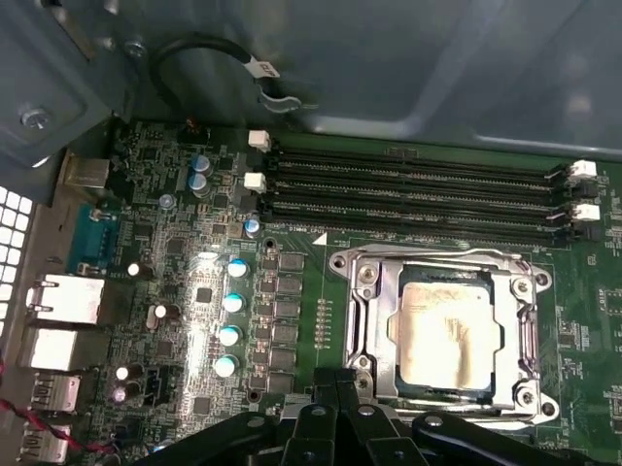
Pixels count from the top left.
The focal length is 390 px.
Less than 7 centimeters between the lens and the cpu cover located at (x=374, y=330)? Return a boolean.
false

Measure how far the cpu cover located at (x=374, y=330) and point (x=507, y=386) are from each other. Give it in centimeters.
6.0 centimeters

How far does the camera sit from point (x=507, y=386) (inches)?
6.3 inches

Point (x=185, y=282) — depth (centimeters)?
17.2 centimeters

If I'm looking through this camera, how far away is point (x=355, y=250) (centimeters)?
17.5 centimeters

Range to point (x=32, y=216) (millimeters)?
139 millimeters

